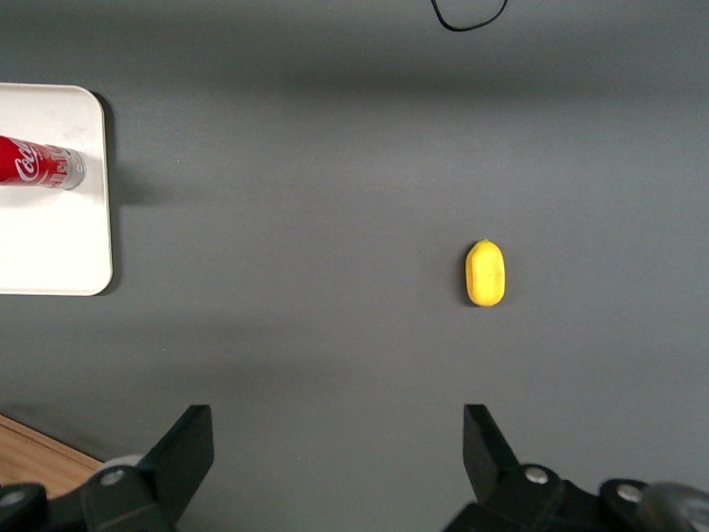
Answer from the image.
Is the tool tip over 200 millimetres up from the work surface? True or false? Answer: true
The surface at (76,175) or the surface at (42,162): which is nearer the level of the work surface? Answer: the surface at (76,175)
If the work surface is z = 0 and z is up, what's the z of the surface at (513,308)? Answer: 0 millimetres
